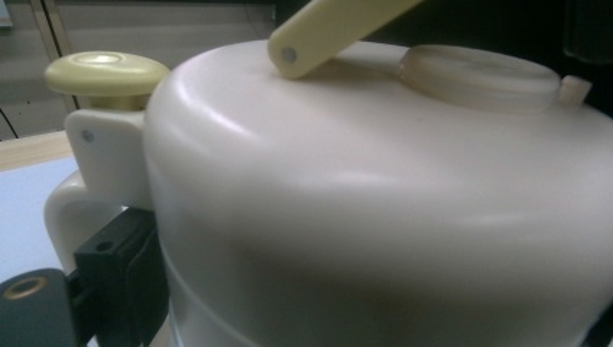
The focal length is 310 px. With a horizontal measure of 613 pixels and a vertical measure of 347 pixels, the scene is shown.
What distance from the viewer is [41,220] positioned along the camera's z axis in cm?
17.0

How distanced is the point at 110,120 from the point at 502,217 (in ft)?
0.26

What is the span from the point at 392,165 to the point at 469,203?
0.038 feet

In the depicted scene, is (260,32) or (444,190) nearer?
(444,190)

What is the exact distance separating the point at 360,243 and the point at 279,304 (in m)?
0.02

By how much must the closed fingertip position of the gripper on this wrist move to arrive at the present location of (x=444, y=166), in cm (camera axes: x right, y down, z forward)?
(1.0, -0.8, -6.6)

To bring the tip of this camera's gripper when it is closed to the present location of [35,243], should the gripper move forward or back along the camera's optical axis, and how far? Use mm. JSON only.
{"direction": "forward", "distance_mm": 44}

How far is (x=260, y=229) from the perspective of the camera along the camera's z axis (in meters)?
0.04

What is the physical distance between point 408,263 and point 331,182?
1.5 centimetres

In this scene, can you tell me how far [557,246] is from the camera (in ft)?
0.14

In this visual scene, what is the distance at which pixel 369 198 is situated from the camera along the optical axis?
4.3 centimetres

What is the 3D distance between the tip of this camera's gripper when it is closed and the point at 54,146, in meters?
0.28

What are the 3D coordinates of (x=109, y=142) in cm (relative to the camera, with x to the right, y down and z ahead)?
(-4.6, -0.7, 7.3)

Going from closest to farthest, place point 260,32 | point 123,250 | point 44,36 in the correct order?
1. point 123,250
2. point 44,36
3. point 260,32

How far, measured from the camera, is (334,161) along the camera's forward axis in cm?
4.7

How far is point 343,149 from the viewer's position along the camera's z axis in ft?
0.16

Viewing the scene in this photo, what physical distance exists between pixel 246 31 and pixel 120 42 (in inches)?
19.41

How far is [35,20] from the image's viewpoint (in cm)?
94.5

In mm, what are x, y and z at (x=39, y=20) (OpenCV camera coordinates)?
(-811, -465, 951)

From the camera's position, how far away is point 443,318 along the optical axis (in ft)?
0.14

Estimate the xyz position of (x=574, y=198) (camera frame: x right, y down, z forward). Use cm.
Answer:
(3.8, 0.4, 4.4)

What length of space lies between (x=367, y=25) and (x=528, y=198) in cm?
3.9

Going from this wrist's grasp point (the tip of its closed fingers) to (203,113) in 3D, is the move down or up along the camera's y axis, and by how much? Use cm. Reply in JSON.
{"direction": "up", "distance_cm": 1.7}

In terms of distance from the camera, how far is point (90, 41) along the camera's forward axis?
1.05 m

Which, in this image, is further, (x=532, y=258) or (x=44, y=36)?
(x=44, y=36)

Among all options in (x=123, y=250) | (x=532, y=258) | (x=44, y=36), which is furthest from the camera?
(x=44, y=36)

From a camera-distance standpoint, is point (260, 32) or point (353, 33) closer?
point (353, 33)
